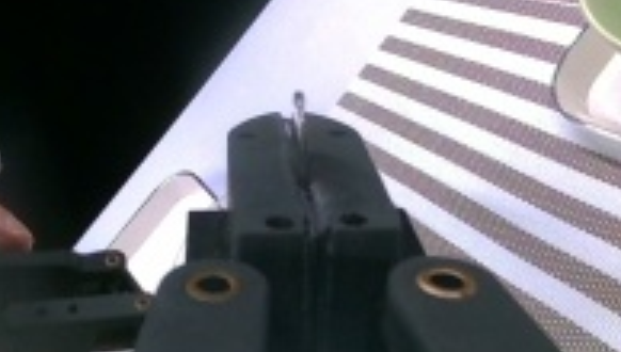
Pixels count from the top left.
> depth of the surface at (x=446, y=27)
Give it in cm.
42.0 cm.
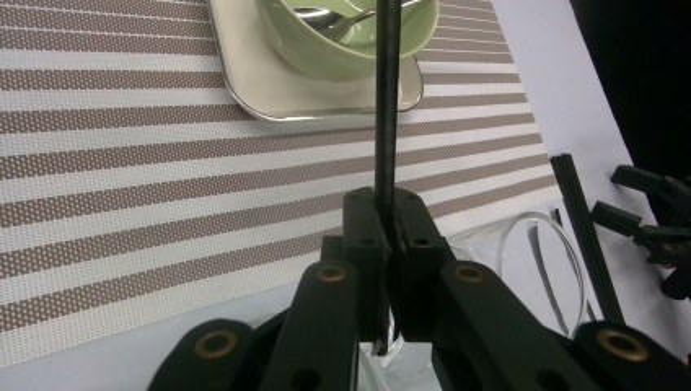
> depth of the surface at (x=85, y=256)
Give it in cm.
17.0 cm.
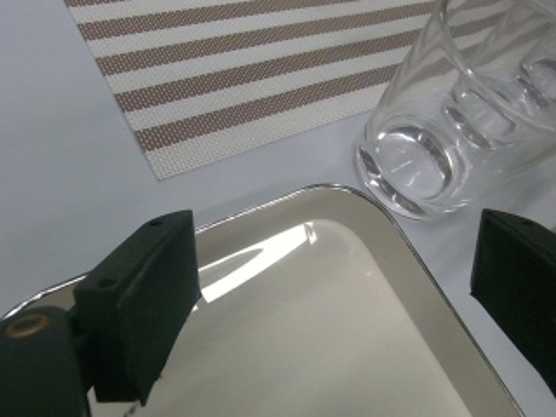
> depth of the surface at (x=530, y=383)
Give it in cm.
16.6 cm.
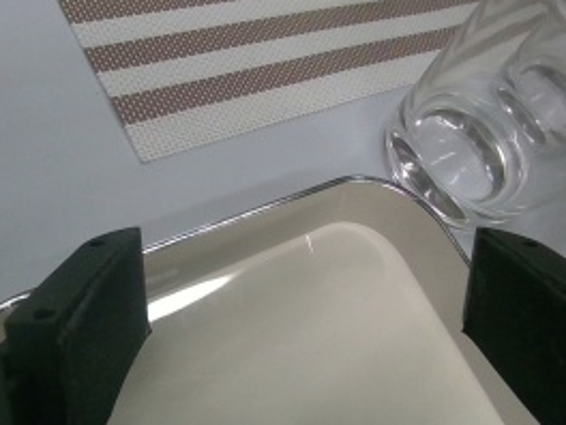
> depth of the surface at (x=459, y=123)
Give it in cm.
17.9 cm.
